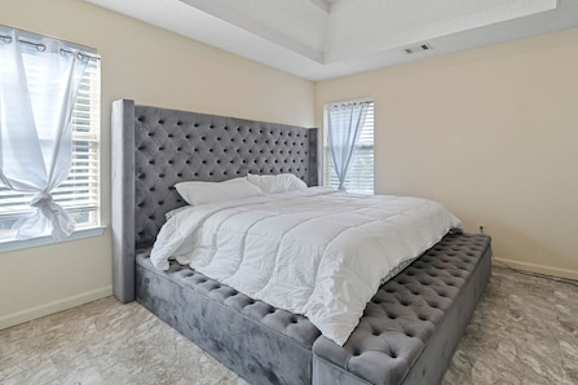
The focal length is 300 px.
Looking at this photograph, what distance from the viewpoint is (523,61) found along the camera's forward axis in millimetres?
2835

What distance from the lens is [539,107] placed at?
9.20ft

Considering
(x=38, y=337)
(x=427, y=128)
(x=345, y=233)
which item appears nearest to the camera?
(x=345, y=233)

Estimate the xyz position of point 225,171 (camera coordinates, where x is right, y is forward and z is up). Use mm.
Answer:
(-721, 3652, 282)

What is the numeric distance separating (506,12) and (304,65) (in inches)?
94.1

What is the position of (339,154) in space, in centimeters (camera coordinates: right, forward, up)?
(82, 460, 62)

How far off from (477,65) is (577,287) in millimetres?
2493

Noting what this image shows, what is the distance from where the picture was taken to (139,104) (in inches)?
119

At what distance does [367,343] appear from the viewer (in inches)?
54.3

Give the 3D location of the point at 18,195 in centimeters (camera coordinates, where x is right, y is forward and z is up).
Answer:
(-203, 255, 1)

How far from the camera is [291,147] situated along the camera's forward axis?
4402 mm

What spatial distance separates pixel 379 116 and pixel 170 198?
2866 mm

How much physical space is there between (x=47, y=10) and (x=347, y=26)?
2.90 m

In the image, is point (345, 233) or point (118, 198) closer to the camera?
point (345, 233)

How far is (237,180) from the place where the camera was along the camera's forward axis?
11.5 ft

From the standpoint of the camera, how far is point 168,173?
316 cm

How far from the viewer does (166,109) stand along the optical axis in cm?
309

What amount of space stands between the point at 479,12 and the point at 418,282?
264cm

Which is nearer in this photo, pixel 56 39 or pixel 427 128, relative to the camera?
pixel 56 39

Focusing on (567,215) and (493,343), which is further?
(567,215)

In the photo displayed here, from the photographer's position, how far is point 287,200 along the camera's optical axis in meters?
3.01

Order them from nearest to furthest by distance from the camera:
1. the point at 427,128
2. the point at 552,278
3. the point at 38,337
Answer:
1. the point at 38,337
2. the point at 552,278
3. the point at 427,128

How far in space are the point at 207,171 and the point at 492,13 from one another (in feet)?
11.0
